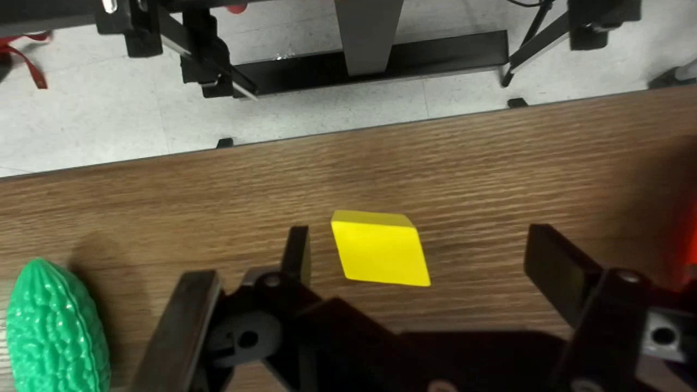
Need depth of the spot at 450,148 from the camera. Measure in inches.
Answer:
Somewhere near 9.0 in.
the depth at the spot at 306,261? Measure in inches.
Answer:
Close to 5.3 in.
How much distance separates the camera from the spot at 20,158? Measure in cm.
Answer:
About 98.5 cm from the camera.
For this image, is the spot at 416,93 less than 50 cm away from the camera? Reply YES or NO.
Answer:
NO
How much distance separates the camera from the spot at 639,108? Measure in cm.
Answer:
I'd say 22.2 cm.
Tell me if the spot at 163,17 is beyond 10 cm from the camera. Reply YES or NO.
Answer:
YES
